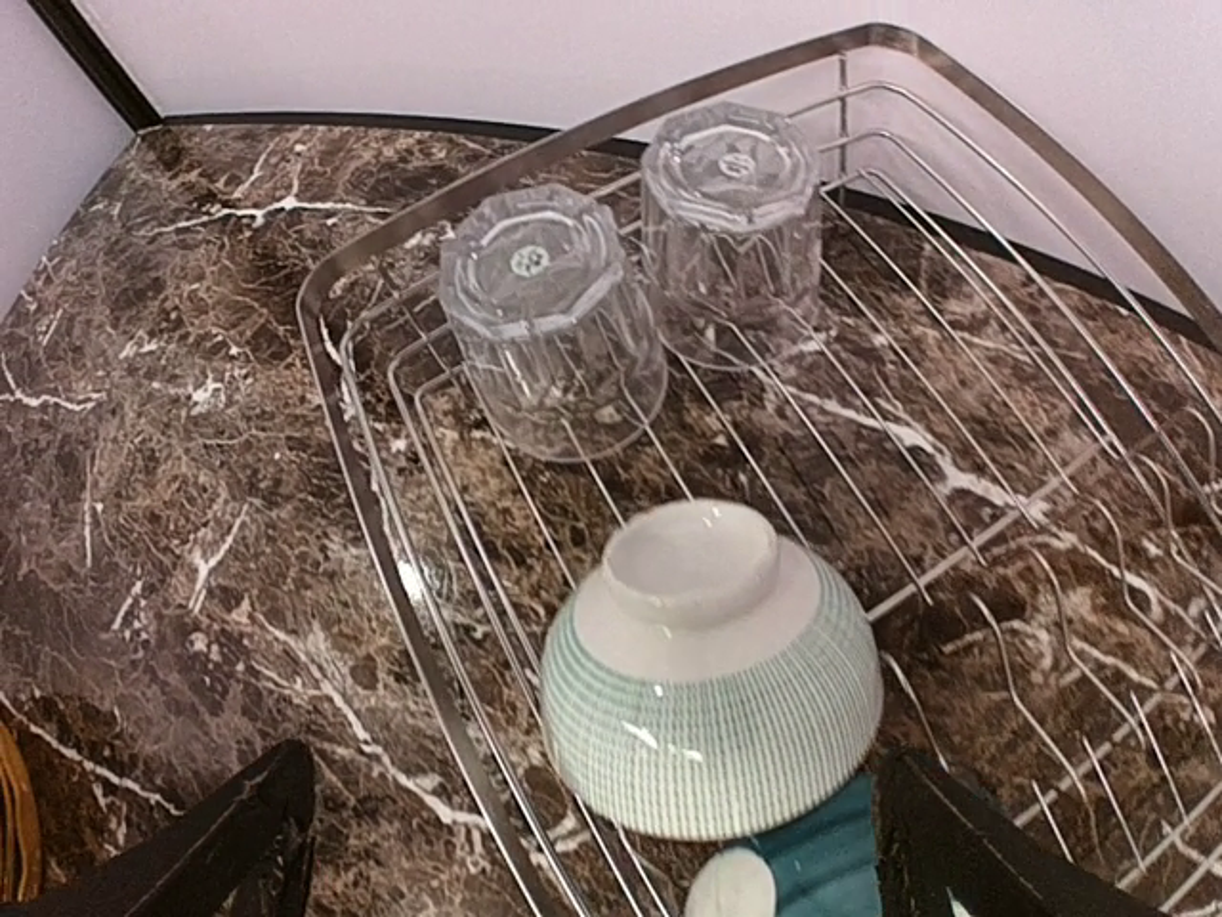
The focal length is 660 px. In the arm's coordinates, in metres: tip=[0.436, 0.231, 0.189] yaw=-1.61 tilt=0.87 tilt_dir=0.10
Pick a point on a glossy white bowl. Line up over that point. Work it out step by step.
Glossy white bowl: pixel (715, 679)
Spot straight below the gripper: (636, 768)
Error right in the image ≈ 0.020 m
Error up in the image ≈ 0.023 m
Image right, in the arm's axes = (cos(yaw), sin(yaw)) = (cos(-1.61), sin(-1.61)) = (-0.039, -0.999)
Image up, in the arm's axes = (-sin(yaw), cos(yaw)) = (0.999, -0.039)
Move = error right * image right + error up * image up = 0.020 * (-0.039, -0.999) + 0.023 * (0.999, -0.039) = (0.022, -0.021) m
Goal = tip + move = (0.436, 0.231) + (0.022, -0.021) = (0.458, 0.210) m
Distance to move = sqrt(0.022^2 + (-0.021)^2) = 0.030 m
Lined up to begin with (within 0.02 m)? 0.030 >= 0.02, so no
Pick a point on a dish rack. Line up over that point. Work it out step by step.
Dish rack: pixel (995, 421)
Spot straight below the gripper: (636, 768)
Error right in the image ≈ 0.172 m
Error up in the image ≈ 0.140 m
Image right, in the arm's axes = (cos(yaw), sin(yaw)) = (cos(-1.61), sin(-1.61)) = (-0.039, -0.999)
Image up, in the arm's axes = (-sin(yaw), cos(yaw)) = (0.999, -0.039)
Move = error right * image right + error up * image up = 0.172 * (-0.039, -0.999) + 0.140 * (0.999, -0.039) = (0.133, -0.177) m
Goal = tip + move = (0.436, 0.231) + (0.133, -0.177) = (0.569, 0.054) m
Distance to move = sqrt(0.133^2 + (-0.177)^2) = 0.221 m
Lined up to begin with (within 0.02 m)? 0.221 >= 0.02, so no
